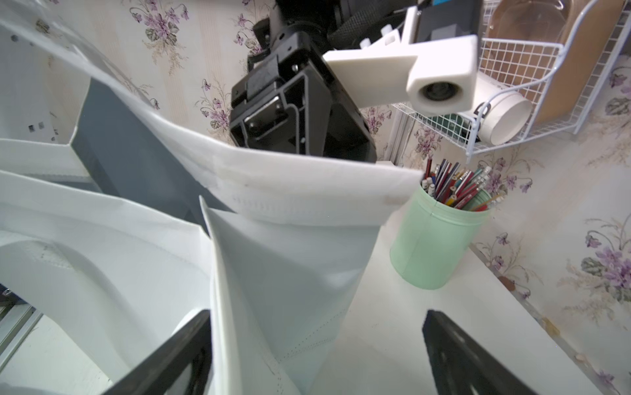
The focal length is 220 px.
Input: Please tell me the depth of pixel [276, 56] as seen from the camera. [inches] Round it. Tell me briefly.
Output: Pixel [276, 56] is at a depth of 5 inches.
Input: What's the camera depth reading for pixel [432, 69]? [inches] Round it. Tell me briefly.
Output: The z-distance from the camera to pixel [432, 69] is 4 inches.
Input: Compute the depth of pixel [289, 13] in camera coordinates. [inches] Round it. Tell me briefly.
Output: The estimated depth of pixel [289, 13] from the camera is 7 inches.
Input: Which is further into the scene, pixel [58, 127] or pixel [441, 89]? Tell me briefly.
Output: For pixel [58, 127] versus pixel [441, 89], the deeper object is pixel [58, 127].
